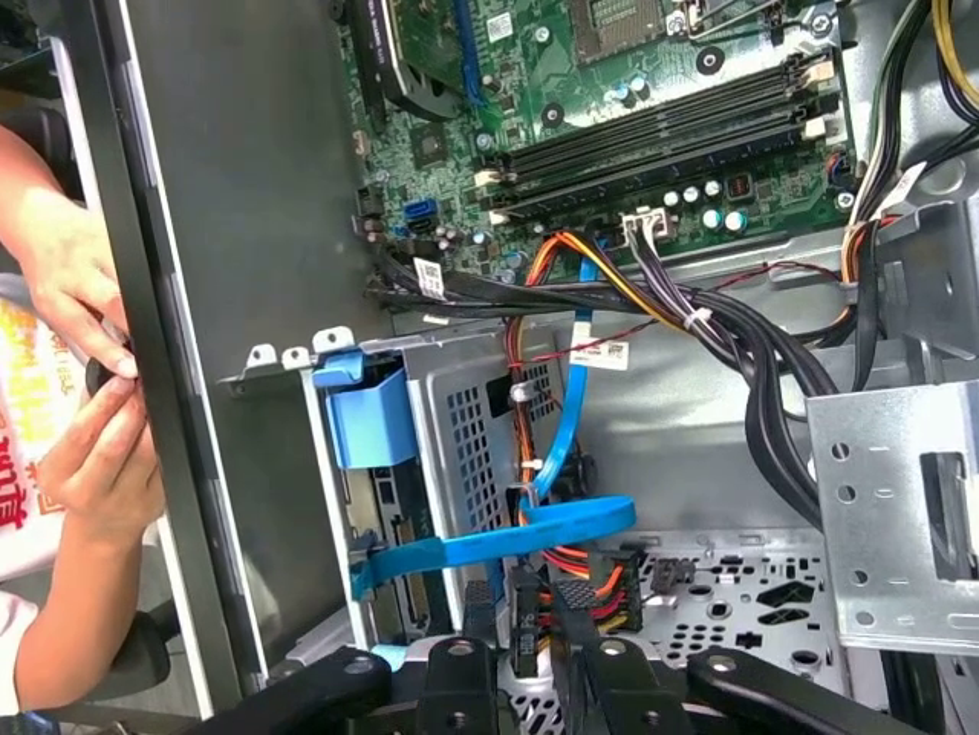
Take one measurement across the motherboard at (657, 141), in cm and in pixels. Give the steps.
Actual size ~ 24.9 cm
Edge pixels: (354, 141), (849, 141)
Size in pixels = 849 - 354 = 495 px
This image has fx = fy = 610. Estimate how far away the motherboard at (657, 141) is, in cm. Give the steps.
Distance from the camera = focal length * actual size / size in pixels = 610 * 24.9 / 495 = 30.7 cm
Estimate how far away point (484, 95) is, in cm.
31.1
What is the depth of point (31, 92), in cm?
175.3
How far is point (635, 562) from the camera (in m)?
0.189
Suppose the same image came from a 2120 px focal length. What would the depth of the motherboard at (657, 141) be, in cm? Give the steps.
Distance from the camera = focal length * actual size / size in pixels = 2120 * 24.9 / 495 = 106.6 cm
